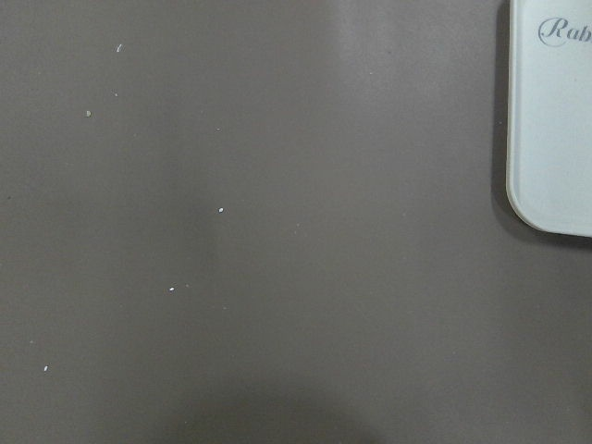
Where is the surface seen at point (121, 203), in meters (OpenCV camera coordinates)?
(-0.121, -0.015, 0.298)

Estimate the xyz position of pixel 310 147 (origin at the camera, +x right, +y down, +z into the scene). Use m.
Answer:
(0.010, -0.057, 0.318)

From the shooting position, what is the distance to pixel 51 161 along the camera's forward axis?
0.976ft

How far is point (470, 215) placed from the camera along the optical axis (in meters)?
0.323

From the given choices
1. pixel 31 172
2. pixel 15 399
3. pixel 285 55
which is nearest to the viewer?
pixel 15 399

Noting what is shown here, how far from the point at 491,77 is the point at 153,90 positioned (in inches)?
10.28

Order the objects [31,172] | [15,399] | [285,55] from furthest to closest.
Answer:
[285,55] → [31,172] → [15,399]

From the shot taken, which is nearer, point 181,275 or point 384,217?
point 181,275

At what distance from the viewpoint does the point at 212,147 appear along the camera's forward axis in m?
0.310

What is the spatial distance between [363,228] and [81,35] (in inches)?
9.78

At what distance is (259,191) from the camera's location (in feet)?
1.015

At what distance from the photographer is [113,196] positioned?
29.9 centimetres

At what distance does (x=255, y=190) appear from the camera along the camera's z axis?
0.309 meters

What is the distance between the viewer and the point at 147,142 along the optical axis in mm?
306

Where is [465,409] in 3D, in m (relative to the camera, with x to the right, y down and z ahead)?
(0.119, 0.130, 0.302)

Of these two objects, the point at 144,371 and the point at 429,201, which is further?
the point at 429,201

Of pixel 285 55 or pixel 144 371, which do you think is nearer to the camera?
pixel 144 371

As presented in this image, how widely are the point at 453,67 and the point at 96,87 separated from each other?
27.0cm

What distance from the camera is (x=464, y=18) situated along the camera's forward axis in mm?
346

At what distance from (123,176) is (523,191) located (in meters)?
0.295

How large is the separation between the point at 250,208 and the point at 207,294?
0.067m

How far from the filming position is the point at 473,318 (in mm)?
312

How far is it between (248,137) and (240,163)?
2.0 centimetres
